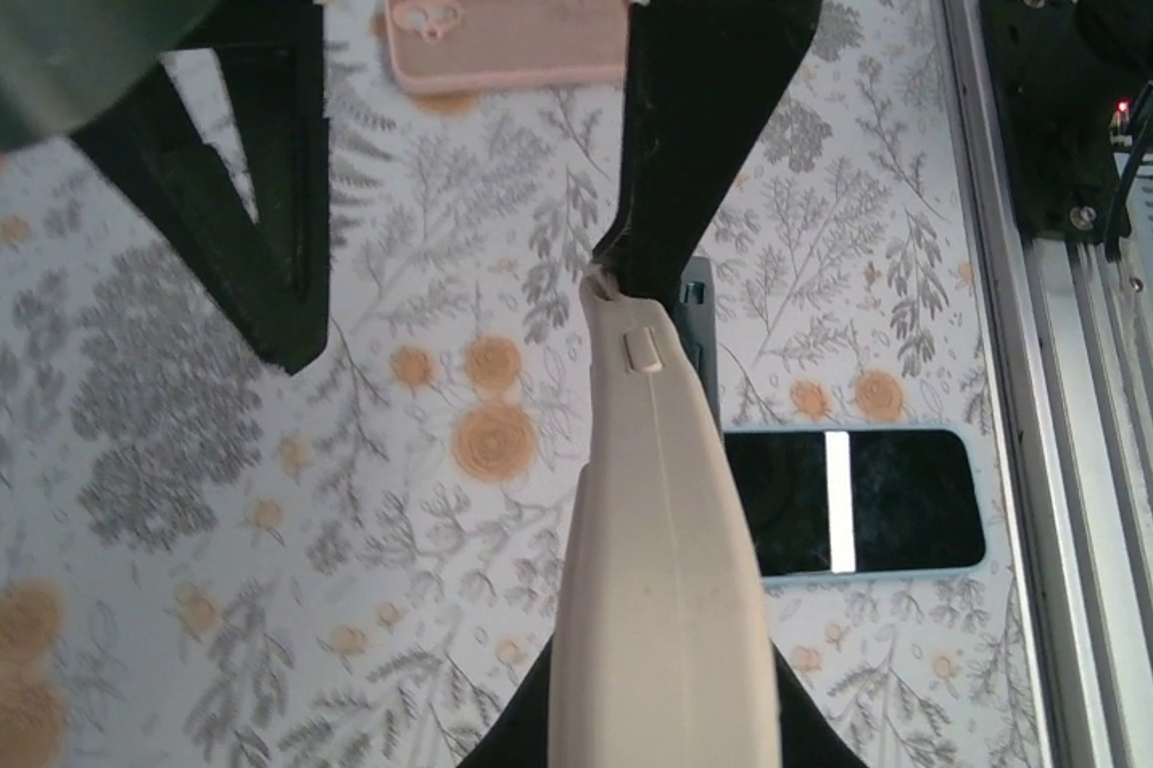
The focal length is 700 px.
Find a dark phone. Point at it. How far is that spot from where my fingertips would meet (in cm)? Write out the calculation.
Where the fingertips would meet: at (657, 636), depth ~ 9.5 cm
Dark phone: at (855, 495), depth ~ 34.3 cm
Ahead = object depth - fingertip depth = 34.3 - 9.5 = 24.8 cm
Right of the fingertips ~ 10.3 cm
Down from the fingertips ~ 2.0 cm
Total distance = sqrt(ahead**2 + right**2 + down**2) = sqrt(24.8**2 + 10.3**2 + 2.0**2) = 26.9 cm
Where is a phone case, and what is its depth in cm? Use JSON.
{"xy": [467, 44], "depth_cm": 41.3}
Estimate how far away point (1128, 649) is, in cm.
34.2
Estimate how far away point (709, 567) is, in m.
0.062
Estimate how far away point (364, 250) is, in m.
0.360
